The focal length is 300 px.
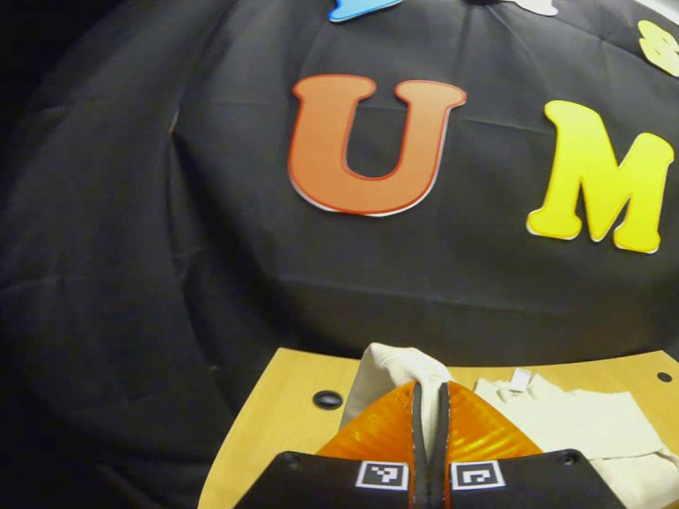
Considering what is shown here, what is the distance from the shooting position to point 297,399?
0.458 m

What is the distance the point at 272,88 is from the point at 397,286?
514mm

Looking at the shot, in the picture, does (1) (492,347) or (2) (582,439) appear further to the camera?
(1) (492,347)

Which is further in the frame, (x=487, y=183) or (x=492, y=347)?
(x=492, y=347)

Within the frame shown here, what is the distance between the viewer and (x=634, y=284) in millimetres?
383

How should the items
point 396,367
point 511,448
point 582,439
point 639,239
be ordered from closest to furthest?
point 511,448, point 396,367, point 582,439, point 639,239

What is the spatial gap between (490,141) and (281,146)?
1.262ft

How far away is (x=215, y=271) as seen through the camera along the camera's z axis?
2.098 feet

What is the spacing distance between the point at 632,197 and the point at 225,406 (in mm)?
1134

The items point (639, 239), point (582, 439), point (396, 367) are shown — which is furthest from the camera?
point (639, 239)

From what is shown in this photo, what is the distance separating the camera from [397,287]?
21.09 inches

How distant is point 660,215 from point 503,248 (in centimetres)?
38.4

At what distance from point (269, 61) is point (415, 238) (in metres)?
0.521

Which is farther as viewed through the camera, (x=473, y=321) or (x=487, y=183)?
(x=473, y=321)

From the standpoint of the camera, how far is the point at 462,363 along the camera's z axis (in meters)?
0.553

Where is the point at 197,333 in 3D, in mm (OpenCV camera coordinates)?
(-374, 212, 656)

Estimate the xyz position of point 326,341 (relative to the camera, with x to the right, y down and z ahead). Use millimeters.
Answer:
(-37, 213, 624)

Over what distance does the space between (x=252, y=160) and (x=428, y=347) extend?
554 mm

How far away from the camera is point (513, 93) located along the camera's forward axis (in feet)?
1.255

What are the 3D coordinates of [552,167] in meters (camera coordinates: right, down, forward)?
(0.353, -0.179, 0.387)

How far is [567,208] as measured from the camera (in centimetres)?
39.5

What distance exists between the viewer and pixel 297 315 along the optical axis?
2.031ft

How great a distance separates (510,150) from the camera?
41.1 centimetres
